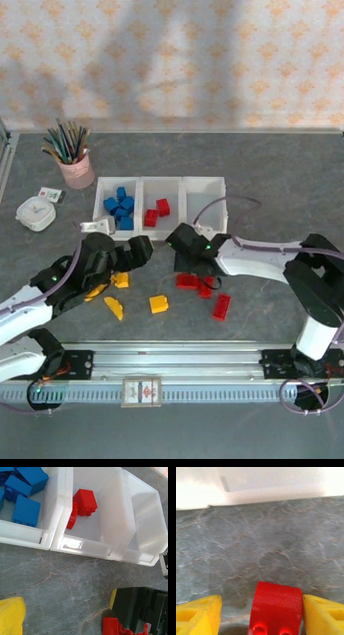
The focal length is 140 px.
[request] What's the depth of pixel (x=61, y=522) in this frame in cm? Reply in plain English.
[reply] Relative to the camera, pixel (x=61, y=522) sits at a depth of 18.9 centimeters.
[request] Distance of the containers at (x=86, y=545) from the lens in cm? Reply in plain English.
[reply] The distance between the lens and the containers at (x=86, y=545) is 22.6 centimeters.
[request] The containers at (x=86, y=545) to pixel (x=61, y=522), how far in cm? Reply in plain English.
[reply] The direct distance between the containers at (x=86, y=545) and pixel (x=61, y=522) works out to 5.8 centimeters.
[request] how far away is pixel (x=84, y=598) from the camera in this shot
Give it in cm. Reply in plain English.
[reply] The camera is separated from pixel (x=84, y=598) by 24.2 centimeters.
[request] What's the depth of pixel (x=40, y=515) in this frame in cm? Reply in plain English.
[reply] Pixel (x=40, y=515) has a depth from the camera of 24.4 centimeters.
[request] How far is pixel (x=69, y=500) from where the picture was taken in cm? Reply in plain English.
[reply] From the lens, pixel (x=69, y=500) is about 18.7 centimeters away.
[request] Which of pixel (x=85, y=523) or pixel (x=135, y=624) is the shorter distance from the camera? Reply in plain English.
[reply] The nearer to the camera, of pixel (x=85, y=523) and pixel (x=135, y=624), is pixel (x=135, y=624).
